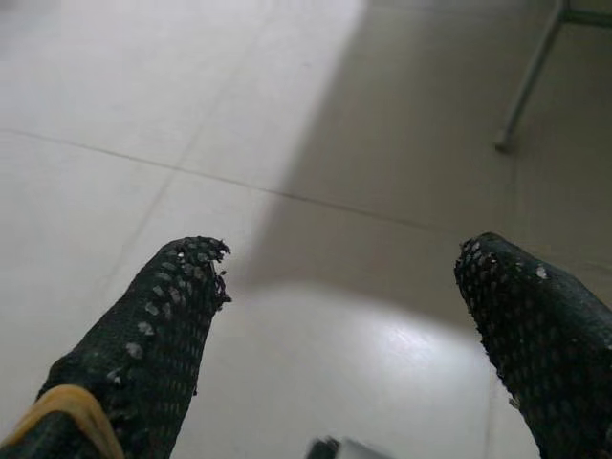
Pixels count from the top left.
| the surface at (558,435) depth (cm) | 7 |
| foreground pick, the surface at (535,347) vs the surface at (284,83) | surface at (535,347) |
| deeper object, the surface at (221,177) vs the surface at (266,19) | surface at (266,19) |
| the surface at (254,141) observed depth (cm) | 79 |
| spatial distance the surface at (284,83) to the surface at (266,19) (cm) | 25 |
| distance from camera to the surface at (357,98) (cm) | 82 |
